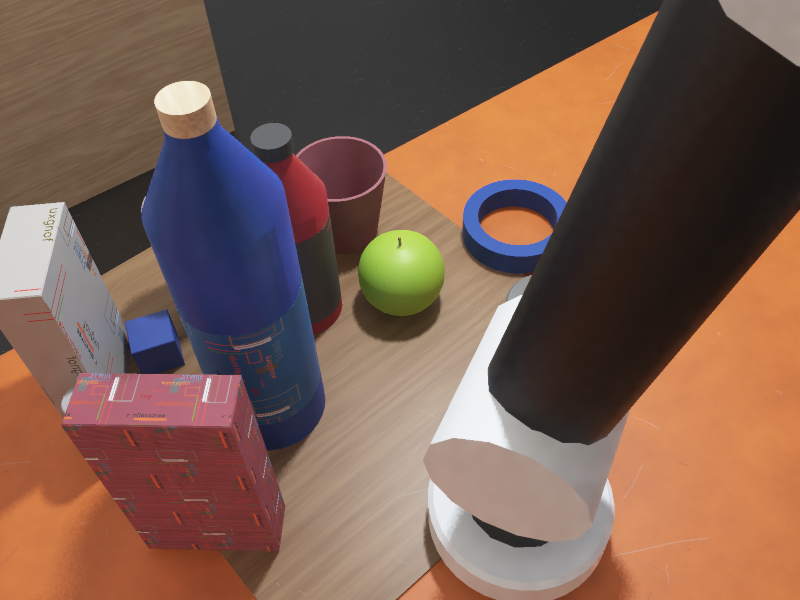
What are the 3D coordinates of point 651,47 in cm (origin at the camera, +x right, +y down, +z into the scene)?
(8.4, -8.4, 26.6)

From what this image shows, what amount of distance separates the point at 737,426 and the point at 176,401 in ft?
1.459

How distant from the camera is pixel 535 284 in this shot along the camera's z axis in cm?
37.7

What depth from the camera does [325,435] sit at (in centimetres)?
64.9

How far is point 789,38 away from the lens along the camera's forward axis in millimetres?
203

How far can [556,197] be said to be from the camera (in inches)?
30.72

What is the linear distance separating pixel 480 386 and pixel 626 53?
0.667 meters

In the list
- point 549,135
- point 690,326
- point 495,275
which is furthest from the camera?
point 549,135

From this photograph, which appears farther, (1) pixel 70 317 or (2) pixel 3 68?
(2) pixel 3 68

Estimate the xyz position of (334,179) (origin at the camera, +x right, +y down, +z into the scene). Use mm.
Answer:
(-65, -119, 785)

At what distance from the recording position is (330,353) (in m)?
0.701

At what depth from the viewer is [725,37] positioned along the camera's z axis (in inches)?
9.10

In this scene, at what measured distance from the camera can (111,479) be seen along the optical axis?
0.505m

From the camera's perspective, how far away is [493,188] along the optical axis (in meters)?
0.791

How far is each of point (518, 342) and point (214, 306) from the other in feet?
0.663

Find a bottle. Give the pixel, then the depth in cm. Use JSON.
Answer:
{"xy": [233, 264], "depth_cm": 47.2}

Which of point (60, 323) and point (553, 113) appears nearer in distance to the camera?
point (60, 323)

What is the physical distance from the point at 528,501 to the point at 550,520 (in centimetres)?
1.9
